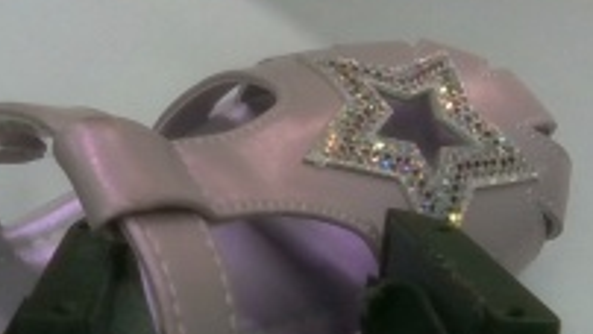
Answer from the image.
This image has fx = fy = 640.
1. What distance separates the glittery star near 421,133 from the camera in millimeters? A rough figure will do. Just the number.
119
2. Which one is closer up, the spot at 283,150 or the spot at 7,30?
spot at 283,150
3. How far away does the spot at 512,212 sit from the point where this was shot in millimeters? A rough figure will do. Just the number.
118
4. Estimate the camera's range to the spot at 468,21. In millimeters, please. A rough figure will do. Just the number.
212
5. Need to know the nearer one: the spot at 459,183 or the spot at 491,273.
spot at 491,273
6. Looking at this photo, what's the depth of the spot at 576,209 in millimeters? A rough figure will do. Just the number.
185
